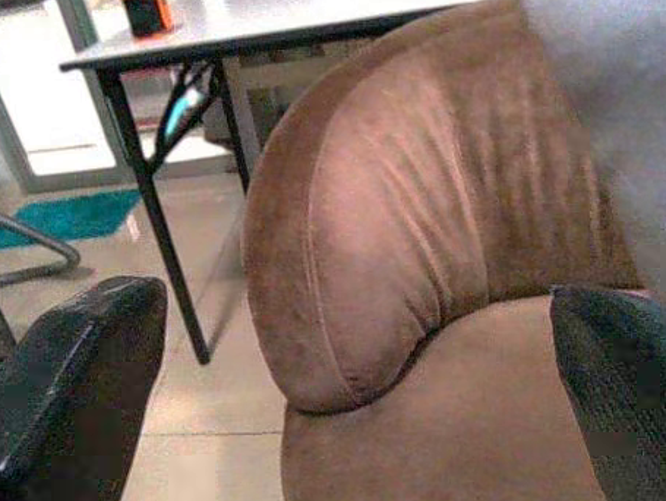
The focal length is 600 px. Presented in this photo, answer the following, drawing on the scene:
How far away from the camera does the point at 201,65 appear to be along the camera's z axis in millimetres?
1236

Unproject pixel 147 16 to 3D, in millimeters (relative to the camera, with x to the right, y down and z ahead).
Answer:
(-310, -390, 978)

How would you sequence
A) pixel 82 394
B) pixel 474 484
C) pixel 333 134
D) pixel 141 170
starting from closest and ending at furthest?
1. pixel 82 394
2. pixel 474 484
3. pixel 333 134
4. pixel 141 170

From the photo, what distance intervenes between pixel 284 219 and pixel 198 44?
0.457 m

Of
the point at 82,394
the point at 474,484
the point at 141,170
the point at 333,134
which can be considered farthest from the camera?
the point at 141,170

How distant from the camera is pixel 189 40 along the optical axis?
3.077 feet

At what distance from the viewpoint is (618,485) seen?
83mm

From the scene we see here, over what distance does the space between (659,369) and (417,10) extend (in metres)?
0.858

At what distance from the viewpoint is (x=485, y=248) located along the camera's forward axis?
29.61 inches

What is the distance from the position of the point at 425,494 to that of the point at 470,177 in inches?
14.50

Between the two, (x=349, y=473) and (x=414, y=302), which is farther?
(x=414, y=302)

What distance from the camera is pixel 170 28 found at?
1.013 metres

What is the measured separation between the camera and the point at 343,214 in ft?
2.029

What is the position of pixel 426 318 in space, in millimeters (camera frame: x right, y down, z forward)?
(114, 83, 727)

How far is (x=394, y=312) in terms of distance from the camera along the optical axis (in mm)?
666

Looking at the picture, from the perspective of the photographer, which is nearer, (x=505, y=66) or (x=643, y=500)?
(x=643, y=500)

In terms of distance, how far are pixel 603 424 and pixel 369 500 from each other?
522 millimetres

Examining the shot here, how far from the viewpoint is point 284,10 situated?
3.335ft

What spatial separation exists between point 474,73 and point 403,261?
251 millimetres

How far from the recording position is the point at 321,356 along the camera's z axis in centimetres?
60.7

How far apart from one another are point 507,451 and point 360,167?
321 millimetres

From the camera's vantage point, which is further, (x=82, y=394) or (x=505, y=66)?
(x=505, y=66)

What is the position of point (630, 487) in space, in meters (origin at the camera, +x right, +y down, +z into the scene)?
(0.039, 0.031, 0.080)
